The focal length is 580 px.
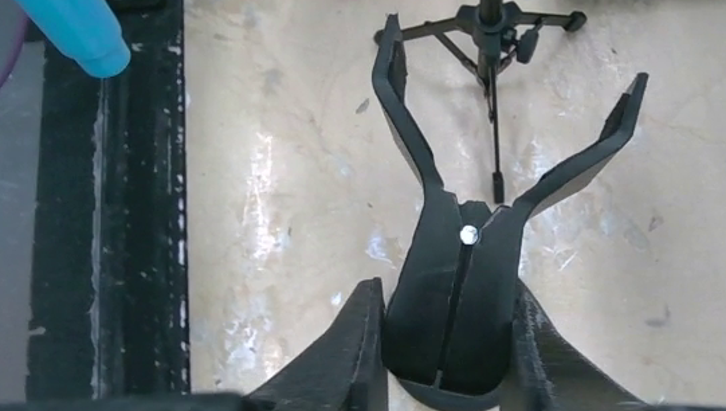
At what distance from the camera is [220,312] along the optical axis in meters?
0.439

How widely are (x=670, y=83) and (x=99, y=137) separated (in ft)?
1.462

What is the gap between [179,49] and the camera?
50.2 centimetres

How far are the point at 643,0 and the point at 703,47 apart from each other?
62 millimetres

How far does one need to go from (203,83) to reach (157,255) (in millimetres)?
141

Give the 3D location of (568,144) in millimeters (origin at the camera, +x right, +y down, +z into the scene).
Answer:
(156, -47, 427)

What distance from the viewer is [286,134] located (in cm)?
46.8

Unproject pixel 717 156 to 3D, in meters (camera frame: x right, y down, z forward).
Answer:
(0.266, -0.037, 0.404)

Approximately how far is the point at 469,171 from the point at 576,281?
114 millimetres

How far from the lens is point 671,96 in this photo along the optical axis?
0.422 m

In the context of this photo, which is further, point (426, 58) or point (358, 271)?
point (426, 58)

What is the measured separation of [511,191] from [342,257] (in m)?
0.134

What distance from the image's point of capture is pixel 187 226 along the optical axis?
1.517ft

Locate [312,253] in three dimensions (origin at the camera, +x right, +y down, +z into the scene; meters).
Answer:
(-0.036, 0.035, 0.440)

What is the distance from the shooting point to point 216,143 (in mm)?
477

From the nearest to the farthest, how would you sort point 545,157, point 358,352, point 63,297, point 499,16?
point 358,352
point 499,16
point 545,157
point 63,297

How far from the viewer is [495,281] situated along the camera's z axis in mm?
114

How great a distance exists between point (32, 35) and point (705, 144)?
54.4cm

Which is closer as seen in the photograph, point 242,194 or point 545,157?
point 545,157

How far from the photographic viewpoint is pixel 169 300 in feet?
1.463

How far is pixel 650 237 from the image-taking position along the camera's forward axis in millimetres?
397

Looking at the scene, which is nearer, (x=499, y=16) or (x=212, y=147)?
(x=499, y=16)

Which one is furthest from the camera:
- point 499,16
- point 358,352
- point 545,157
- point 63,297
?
point 63,297
